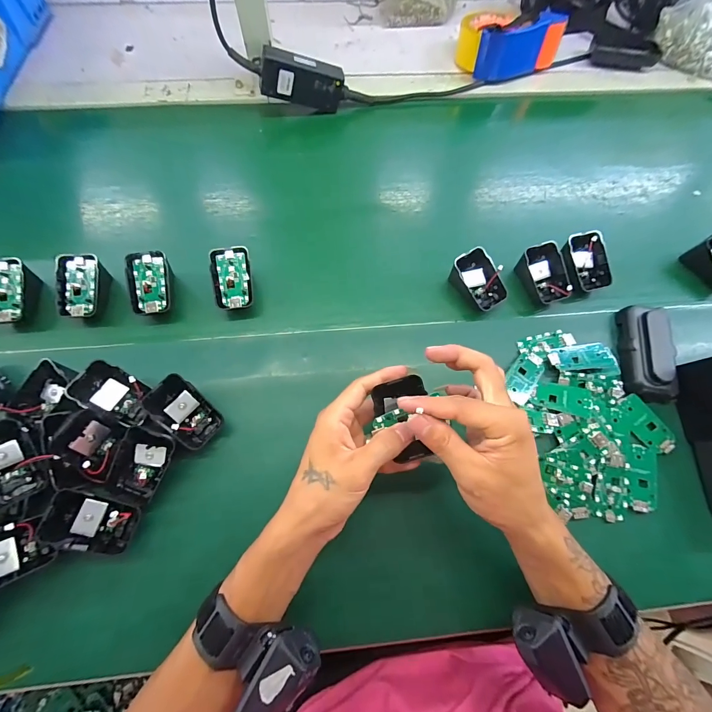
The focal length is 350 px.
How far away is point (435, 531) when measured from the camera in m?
0.338

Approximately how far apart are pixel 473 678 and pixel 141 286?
0.537 m

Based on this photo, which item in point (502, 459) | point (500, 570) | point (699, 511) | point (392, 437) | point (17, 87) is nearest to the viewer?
point (502, 459)

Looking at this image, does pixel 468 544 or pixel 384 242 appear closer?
pixel 468 544

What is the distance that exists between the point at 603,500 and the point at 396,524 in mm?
204

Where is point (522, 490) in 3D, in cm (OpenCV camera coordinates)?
(11.5, 9.3, 24.0)

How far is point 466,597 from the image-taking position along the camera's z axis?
0.318 m

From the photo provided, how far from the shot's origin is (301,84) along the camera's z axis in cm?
49.3

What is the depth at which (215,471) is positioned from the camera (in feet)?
1.126

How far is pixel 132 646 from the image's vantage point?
29.3 centimetres

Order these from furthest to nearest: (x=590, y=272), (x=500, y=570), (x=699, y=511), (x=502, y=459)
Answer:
1. (x=590, y=272)
2. (x=699, y=511)
3. (x=500, y=570)
4. (x=502, y=459)

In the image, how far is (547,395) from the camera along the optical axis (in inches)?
14.45

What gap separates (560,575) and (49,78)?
2.988ft

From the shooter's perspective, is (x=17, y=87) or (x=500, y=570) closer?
(x=500, y=570)

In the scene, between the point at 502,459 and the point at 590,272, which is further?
the point at 590,272

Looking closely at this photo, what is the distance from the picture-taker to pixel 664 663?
0.247m

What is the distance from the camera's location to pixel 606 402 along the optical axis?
371 mm

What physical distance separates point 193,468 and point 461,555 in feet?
0.880

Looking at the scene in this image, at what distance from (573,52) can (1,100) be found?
94.4 cm

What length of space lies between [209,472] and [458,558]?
25.3 cm

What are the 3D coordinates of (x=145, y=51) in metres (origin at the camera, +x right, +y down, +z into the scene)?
(-0.356, -0.514, 0.586)

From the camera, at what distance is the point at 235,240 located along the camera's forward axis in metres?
0.490

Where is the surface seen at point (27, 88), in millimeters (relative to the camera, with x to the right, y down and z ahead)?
(-498, -406, 526)
